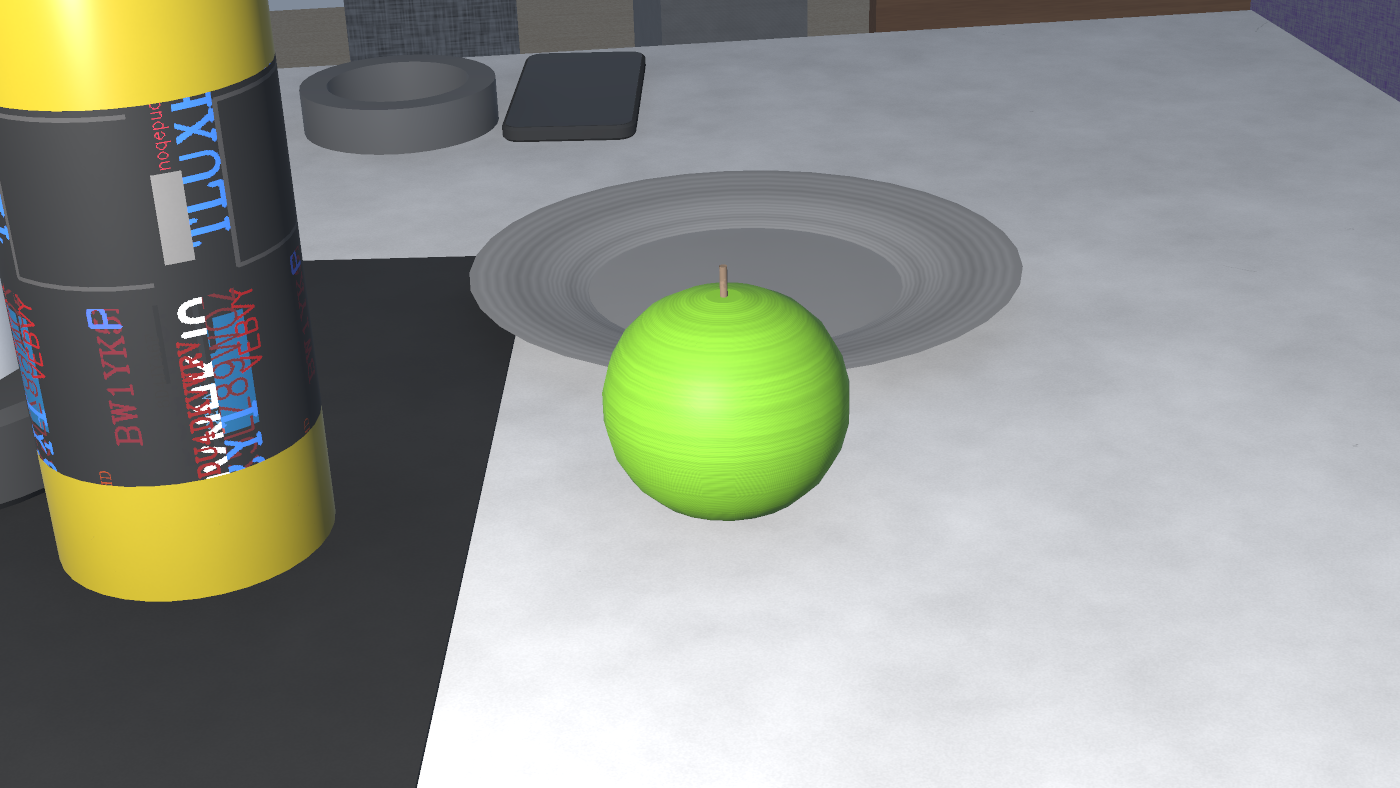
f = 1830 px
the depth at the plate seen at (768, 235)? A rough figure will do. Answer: About 813 mm.
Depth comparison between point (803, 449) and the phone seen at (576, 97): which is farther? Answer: The phone seen at (576, 97).
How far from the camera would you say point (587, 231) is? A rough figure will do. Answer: About 806 mm.
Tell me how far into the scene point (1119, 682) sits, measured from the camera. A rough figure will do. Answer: About 510 mm.
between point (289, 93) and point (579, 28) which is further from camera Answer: Point (579, 28).
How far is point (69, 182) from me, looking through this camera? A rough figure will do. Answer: About 501 mm.
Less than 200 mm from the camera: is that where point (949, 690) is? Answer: No.
